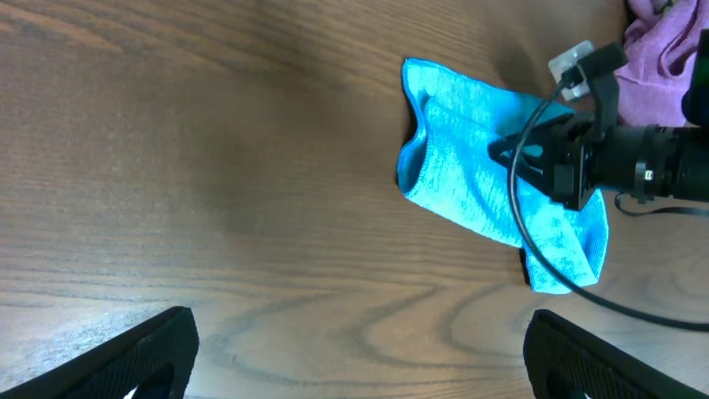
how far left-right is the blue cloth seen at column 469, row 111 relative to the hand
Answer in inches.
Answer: 4.8 in to the right
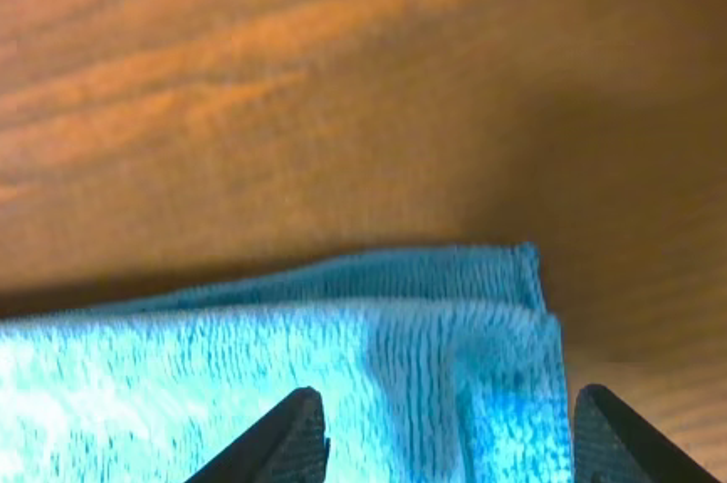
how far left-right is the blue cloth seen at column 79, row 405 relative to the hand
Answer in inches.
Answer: 3.8 in to the left
